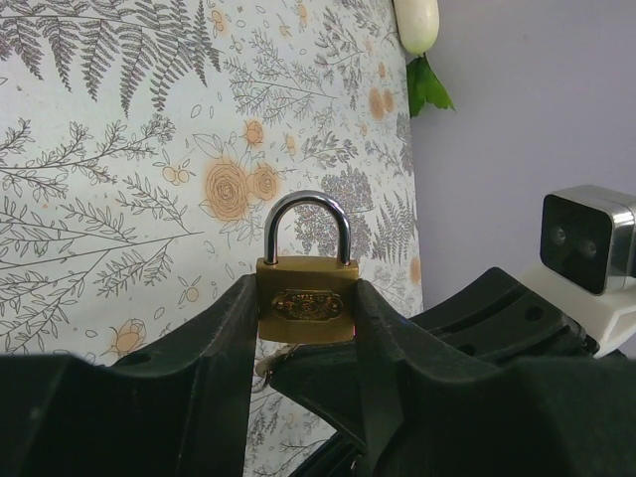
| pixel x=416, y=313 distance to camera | 22 in. |
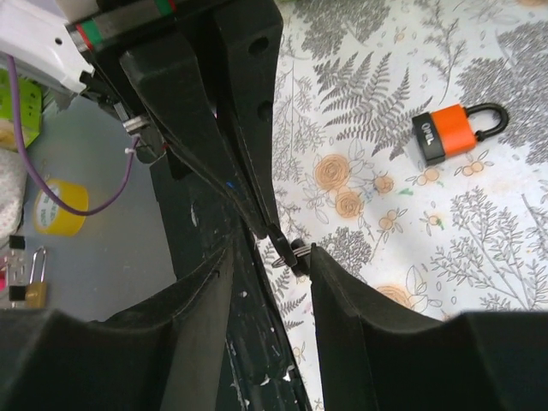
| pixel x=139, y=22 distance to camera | 4 in. |
